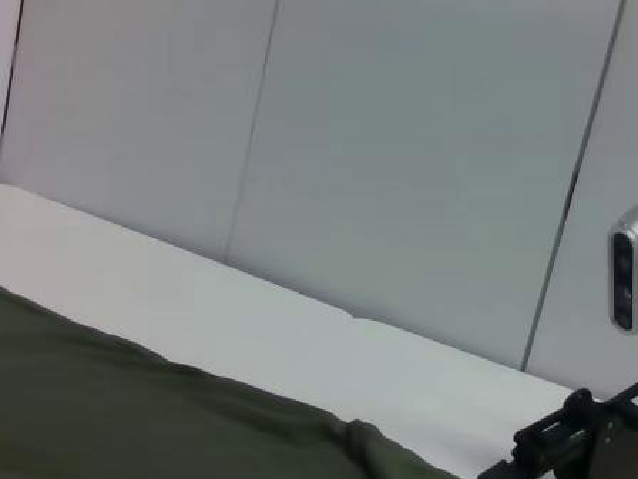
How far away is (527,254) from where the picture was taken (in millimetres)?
888

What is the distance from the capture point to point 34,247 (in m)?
0.94

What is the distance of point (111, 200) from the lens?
1.14m

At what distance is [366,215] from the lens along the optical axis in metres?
0.97

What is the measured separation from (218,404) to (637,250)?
0.30 metres

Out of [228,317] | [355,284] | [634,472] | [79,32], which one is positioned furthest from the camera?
[79,32]

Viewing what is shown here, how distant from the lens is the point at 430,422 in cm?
68.8

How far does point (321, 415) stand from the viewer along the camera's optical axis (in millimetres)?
627

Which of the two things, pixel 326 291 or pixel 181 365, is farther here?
pixel 326 291

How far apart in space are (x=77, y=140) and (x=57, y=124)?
0.04m

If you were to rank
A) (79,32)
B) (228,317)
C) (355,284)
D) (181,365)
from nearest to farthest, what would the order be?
(181,365) < (228,317) < (355,284) < (79,32)

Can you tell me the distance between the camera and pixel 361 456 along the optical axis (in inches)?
22.73

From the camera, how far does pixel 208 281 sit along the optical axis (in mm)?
961

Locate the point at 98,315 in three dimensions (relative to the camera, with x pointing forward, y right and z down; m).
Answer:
(0.763, -0.192, 0.067)

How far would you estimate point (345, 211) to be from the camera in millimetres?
982

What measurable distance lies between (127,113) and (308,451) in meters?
0.66

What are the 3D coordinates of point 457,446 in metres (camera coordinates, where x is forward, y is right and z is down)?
(0.650, 0.103, 0.155)

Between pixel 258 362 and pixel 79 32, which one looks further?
pixel 79 32

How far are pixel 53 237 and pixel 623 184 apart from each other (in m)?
0.62

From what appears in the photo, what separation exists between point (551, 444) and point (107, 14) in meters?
0.86

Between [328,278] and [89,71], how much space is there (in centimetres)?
43.0

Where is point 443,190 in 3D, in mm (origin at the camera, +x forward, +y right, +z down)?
(927, 133, -53)

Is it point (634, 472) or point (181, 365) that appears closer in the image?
point (634, 472)
